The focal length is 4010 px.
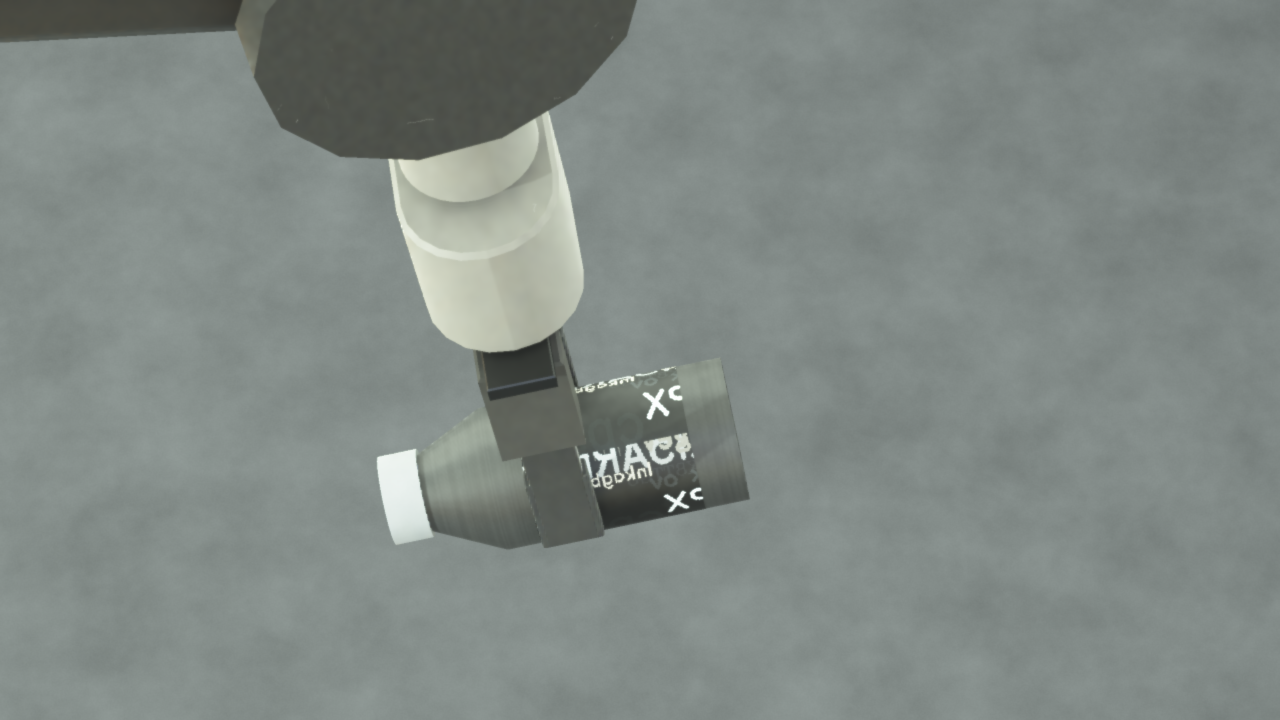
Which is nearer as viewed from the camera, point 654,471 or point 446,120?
point 446,120

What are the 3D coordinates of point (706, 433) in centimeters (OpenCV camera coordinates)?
(2.2, 2.4, 131.0)

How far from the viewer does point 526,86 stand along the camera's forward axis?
1092 mm

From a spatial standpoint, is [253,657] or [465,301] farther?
[253,657]

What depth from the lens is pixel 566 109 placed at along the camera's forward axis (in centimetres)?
273.8

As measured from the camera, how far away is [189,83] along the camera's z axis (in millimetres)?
2753

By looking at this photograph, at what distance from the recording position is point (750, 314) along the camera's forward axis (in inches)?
103.79

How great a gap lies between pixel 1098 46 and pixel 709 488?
1.50 m

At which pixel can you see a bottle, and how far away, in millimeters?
(626, 452), 1311 millimeters

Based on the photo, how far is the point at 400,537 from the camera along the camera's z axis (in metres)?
1.33

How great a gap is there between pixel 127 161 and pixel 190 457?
249 mm

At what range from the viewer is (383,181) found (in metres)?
2.70

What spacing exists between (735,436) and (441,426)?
4.217 ft

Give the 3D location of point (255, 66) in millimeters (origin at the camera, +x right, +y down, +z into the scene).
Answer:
(-101, -77, 1049)

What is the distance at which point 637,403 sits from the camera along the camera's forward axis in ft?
4.32

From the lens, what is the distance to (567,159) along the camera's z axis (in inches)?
106.79

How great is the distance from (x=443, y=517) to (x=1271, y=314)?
55.04 inches

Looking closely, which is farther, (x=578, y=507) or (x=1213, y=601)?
(x=1213, y=601)
